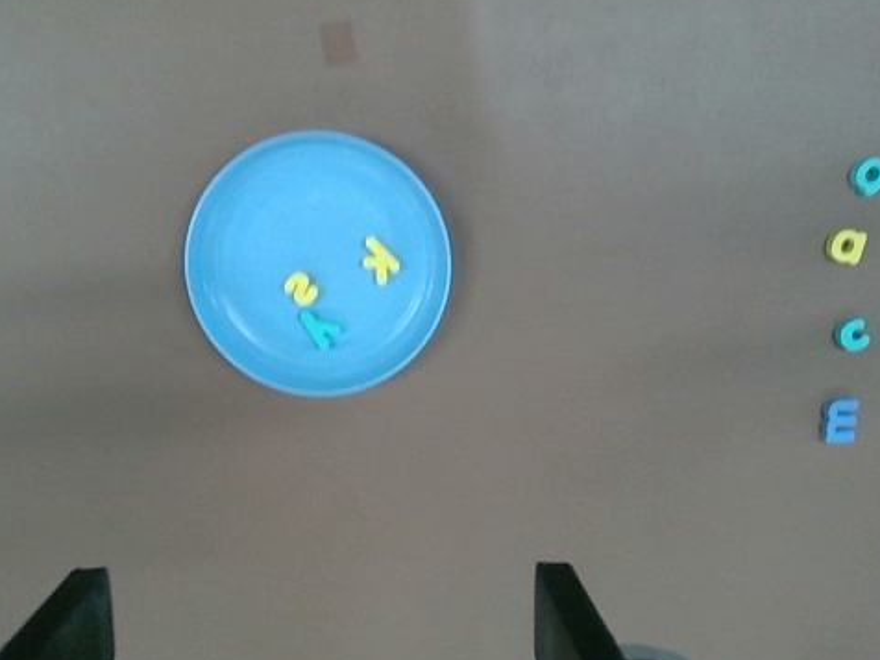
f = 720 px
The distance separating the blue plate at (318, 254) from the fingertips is 0.399 meters.
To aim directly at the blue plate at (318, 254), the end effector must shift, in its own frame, up.
